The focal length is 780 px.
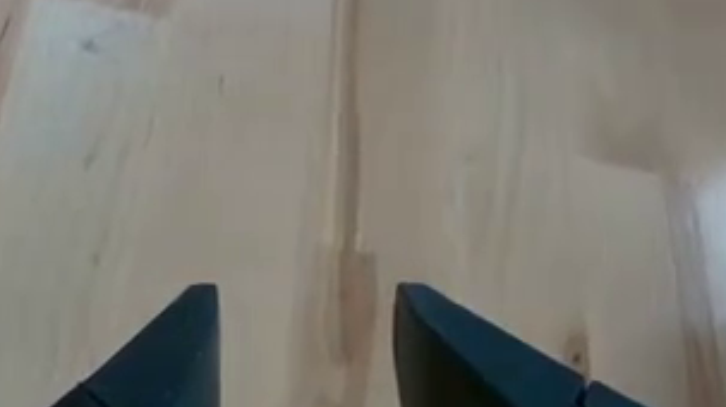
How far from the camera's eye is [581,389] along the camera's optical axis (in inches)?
3.19

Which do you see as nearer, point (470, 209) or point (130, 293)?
point (130, 293)

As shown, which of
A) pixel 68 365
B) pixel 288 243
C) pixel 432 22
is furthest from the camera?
pixel 432 22

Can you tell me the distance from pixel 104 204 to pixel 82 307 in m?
0.029

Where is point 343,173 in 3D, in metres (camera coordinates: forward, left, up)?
(0.230, 0.006, 0.009)

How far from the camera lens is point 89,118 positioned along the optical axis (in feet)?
0.686

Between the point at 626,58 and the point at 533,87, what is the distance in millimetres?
43

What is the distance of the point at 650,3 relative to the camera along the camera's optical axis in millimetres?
304

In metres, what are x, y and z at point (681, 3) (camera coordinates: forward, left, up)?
(0.309, -0.117, 0.075)

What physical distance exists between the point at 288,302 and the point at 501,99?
10.3cm

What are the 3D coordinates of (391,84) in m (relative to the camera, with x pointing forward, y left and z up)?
(0.249, -0.008, 0.037)

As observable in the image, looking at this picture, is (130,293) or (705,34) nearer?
(130,293)

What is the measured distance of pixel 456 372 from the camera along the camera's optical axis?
91mm

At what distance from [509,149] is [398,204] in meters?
0.045

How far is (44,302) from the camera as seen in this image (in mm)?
186

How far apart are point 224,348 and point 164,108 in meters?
0.071

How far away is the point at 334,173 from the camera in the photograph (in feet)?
0.752

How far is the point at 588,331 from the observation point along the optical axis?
0.776 ft

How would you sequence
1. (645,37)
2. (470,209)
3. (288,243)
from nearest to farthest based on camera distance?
(288,243)
(470,209)
(645,37)

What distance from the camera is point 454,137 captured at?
0.815 ft

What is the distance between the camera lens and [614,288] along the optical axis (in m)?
0.246

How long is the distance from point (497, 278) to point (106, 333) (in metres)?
0.112

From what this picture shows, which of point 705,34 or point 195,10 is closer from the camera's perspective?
point 195,10
